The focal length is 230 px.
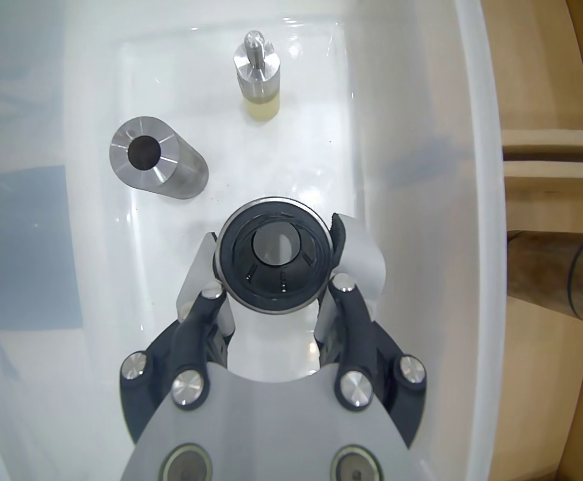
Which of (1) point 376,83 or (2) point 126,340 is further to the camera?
(2) point 126,340

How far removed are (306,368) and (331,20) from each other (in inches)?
10.35

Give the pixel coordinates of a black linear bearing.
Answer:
(273, 271)

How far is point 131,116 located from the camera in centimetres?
15.5

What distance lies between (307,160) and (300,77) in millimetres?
61

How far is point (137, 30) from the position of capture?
0.147 meters

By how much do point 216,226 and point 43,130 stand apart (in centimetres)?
15.4

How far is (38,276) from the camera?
15.9 cm

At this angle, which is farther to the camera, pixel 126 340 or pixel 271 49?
pixel 126 340

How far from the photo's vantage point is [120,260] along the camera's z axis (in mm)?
161

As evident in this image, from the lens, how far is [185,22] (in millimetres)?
149

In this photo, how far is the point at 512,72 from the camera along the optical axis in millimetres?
159

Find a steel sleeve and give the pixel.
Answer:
[158, 160]

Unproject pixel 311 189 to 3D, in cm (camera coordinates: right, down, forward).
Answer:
(1.4, -3.8, 16.4)

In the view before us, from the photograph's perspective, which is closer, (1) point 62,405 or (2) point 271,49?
(2) point 271,49

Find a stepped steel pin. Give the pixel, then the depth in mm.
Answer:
(258, 74), 112 mm

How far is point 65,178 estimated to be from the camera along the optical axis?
0.154 meters

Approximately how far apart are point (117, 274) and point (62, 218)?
6.1cm

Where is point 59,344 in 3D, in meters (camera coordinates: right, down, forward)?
(-0.185, 0.084, 0.163)

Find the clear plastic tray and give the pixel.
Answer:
[458,230]

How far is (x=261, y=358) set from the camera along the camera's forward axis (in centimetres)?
17.5
